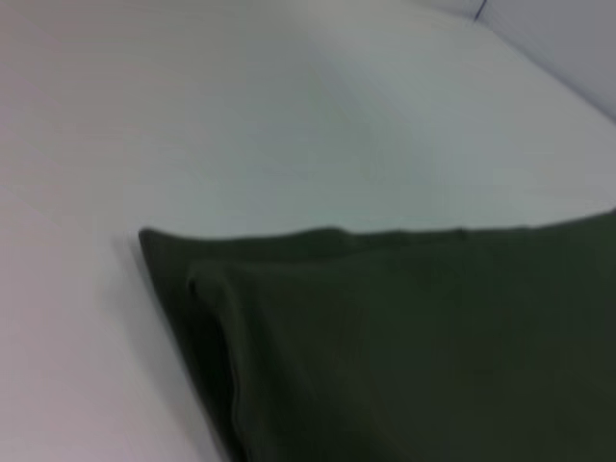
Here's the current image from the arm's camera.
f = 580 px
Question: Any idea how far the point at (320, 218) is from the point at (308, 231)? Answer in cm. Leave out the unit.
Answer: 2

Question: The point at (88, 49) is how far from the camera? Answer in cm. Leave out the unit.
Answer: 48

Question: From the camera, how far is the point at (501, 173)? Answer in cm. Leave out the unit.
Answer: 61

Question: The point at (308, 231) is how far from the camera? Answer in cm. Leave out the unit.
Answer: 40

